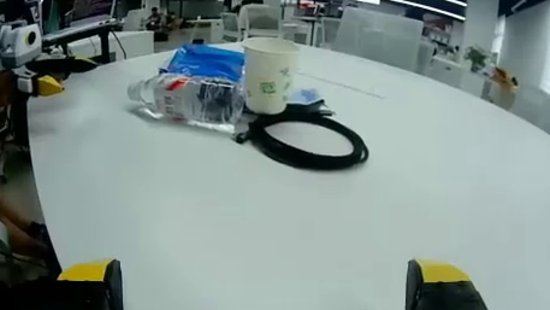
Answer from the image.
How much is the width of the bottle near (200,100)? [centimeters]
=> Approximately 5.5 centimeters
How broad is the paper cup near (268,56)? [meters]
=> Approximately 0.057 meters
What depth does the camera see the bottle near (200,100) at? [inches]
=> Approximately 11.8 inches
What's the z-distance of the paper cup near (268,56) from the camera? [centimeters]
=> Approximately 27.0 centimeters
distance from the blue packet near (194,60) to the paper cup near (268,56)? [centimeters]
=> Approximately 16.1 centimeters
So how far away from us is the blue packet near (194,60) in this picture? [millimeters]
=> Approximately 379 millimeters
